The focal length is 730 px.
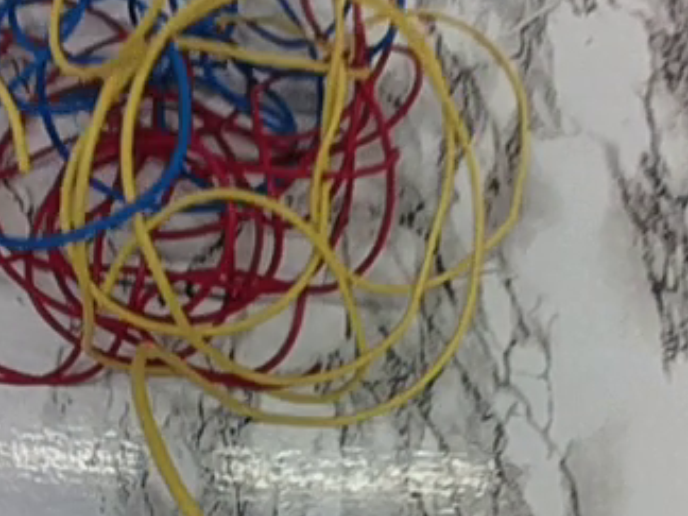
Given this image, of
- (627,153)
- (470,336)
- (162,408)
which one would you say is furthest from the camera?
(627,153)

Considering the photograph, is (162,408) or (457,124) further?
(457,124)

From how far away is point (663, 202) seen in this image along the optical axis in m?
0.22

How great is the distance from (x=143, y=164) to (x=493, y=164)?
9.9 centimetres

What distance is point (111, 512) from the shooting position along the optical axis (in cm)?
16.4

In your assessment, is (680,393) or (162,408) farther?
(680,393)

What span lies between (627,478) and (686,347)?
1.83 inches

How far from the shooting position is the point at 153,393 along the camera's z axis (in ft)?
0.57

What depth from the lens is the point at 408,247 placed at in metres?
0.20

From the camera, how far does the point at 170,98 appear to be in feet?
0.61

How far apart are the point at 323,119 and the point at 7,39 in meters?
0.09

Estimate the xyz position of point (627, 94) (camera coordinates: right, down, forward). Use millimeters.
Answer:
(94, -56, 230)

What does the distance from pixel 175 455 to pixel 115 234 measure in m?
0.06

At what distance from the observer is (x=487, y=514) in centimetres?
18.4

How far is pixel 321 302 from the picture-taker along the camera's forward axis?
0.621 feet

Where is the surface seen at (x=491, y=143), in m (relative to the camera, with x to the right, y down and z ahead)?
(0.043, -0.034, 0.212)

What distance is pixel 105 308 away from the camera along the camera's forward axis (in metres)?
0.17

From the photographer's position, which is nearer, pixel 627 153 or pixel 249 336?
pixel 249 336

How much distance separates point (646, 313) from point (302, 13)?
136 millimetres

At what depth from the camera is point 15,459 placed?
0.16m

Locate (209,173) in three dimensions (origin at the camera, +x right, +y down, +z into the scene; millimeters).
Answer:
(-35, -22, 188)

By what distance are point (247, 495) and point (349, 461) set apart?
0.03 meters

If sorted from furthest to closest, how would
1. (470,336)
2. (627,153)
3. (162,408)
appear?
(627,153) → (470,336) → (162,408)
